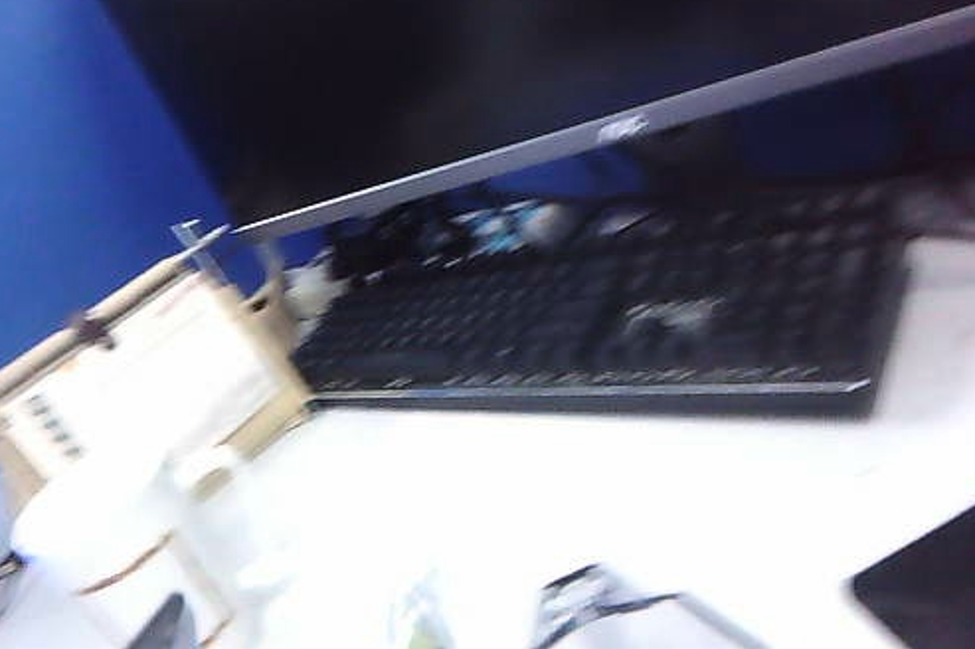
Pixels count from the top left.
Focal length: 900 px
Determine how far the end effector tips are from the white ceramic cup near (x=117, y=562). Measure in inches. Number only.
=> 15.0
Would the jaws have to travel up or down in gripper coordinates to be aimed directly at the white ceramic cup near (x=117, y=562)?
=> down
